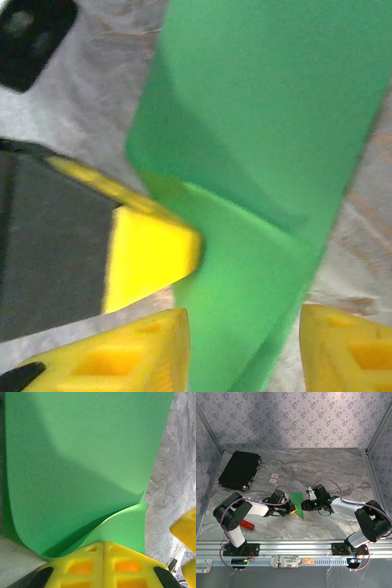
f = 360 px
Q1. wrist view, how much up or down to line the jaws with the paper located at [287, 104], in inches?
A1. up 1.8

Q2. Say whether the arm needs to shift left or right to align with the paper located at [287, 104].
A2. right

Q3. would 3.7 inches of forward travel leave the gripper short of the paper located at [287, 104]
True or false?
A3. False

